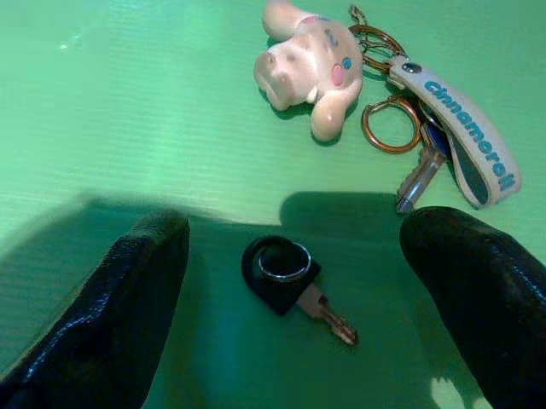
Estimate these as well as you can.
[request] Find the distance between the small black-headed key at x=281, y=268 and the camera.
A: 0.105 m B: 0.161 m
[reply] A
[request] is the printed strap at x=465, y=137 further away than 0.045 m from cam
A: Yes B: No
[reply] A
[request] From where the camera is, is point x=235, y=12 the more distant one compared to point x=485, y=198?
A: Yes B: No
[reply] A
